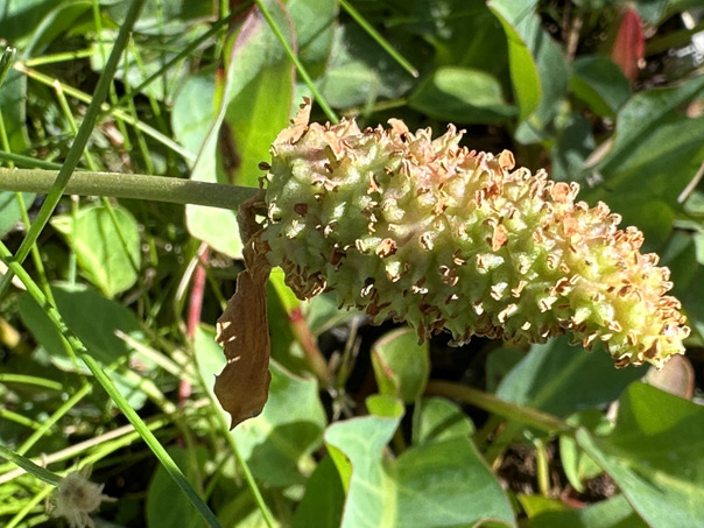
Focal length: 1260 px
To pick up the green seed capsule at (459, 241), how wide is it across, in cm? about 1.4 cm
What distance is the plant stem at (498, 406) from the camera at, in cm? about 14.2 cm
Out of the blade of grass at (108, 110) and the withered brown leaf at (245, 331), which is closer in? the withered brown leaf
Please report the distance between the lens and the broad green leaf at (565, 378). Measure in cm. about 14.2 cm
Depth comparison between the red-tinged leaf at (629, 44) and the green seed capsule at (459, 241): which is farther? the red-tinged leaf
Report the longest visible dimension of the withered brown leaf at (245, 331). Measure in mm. about 18 mm
